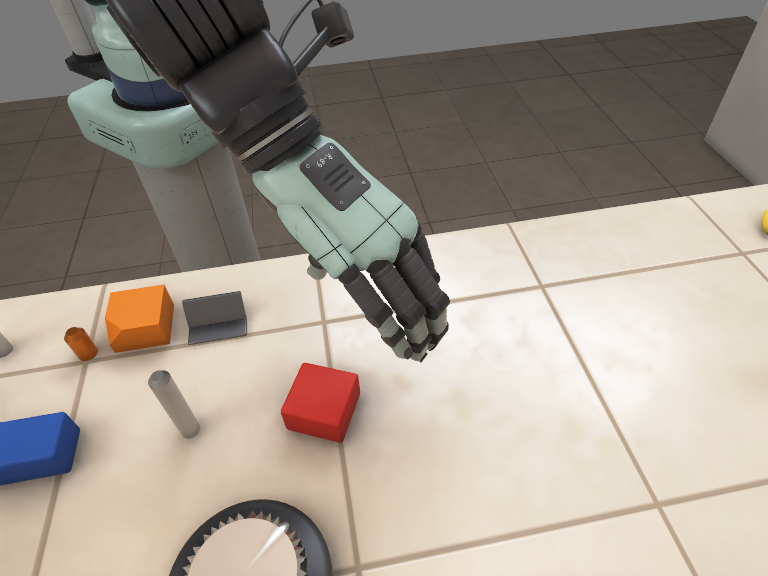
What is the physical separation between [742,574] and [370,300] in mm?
306

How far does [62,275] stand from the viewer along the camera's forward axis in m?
1.72

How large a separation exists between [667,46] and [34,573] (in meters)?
3.19

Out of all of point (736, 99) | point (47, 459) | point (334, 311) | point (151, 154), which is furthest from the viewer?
point (736, 99)

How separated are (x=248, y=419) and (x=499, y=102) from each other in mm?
2228

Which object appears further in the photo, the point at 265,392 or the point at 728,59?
the point at 728,59

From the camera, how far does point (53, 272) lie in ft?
5.67

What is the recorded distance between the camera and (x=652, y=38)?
9.045 feet

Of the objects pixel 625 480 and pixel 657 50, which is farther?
pixel 657 50

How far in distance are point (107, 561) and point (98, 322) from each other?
0.23 m

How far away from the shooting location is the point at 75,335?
47.1 centimetres

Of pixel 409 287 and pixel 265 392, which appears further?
pixel 265 392

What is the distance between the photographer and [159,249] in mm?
1784

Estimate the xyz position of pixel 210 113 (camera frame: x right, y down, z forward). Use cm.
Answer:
(-10.2, -10.2, 31.2)

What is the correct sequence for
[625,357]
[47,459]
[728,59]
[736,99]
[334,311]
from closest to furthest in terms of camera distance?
[47,459] → [625,357] → [334,311] → [736,99] → [728,59]

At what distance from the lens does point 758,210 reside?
0.60 metres

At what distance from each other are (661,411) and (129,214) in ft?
6.26

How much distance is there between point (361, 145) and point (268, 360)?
71.12 inches

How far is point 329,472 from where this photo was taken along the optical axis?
410 millimetres

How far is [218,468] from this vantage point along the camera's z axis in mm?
416

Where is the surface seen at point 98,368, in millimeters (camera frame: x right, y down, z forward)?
(-260, 73, 484)

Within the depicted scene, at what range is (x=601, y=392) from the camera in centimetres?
45.0

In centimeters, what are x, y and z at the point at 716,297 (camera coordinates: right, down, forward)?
(32.2, 0.9, 51.6)
